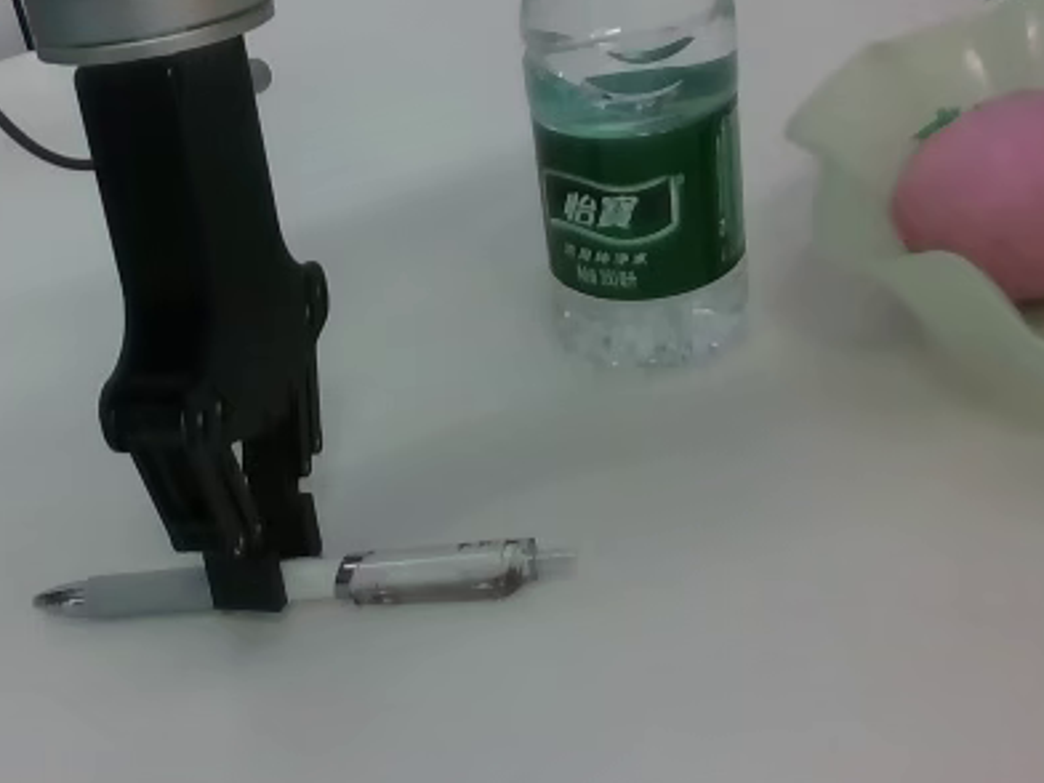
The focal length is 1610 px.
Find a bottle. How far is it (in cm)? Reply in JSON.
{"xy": [635, 73], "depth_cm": 43.6}
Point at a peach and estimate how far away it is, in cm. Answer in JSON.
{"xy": [1024, 195], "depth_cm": 45.2}
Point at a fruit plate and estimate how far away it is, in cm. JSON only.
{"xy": [861, 158], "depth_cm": 49.6}
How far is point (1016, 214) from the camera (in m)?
0.454
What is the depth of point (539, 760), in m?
0.372
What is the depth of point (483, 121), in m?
0.672
